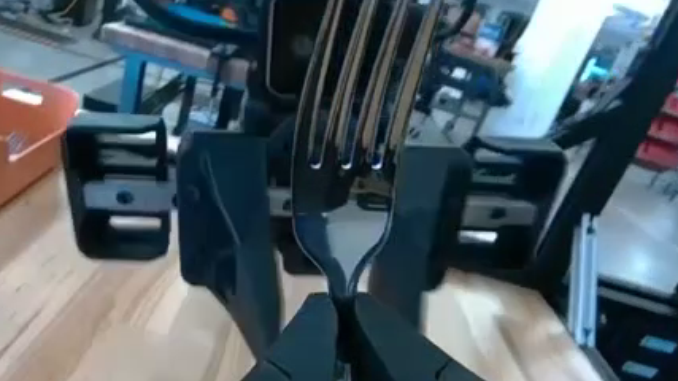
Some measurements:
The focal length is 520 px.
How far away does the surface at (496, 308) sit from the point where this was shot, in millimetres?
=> That's 577 mm.
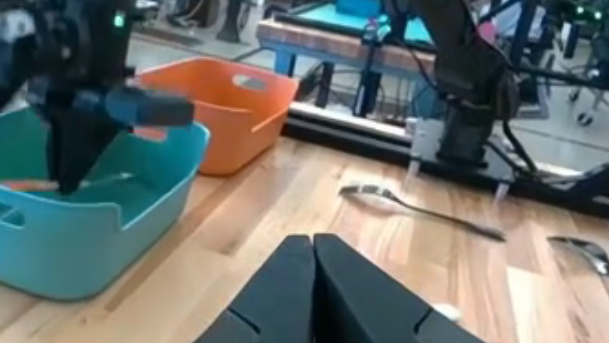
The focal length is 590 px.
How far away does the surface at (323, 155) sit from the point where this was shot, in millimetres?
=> That's 738 mm.
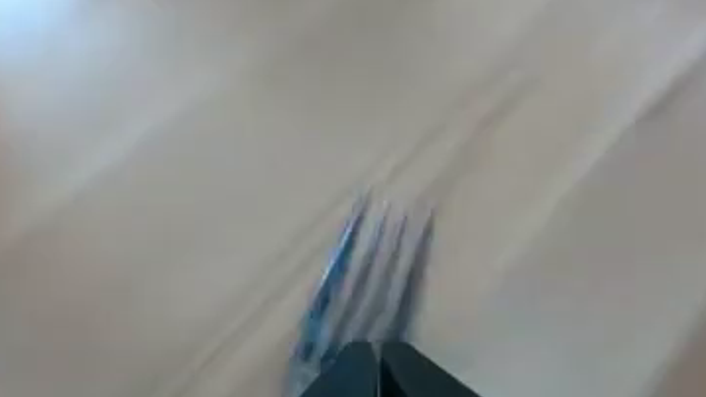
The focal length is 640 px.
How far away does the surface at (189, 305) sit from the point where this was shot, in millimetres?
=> That's 144 mm.
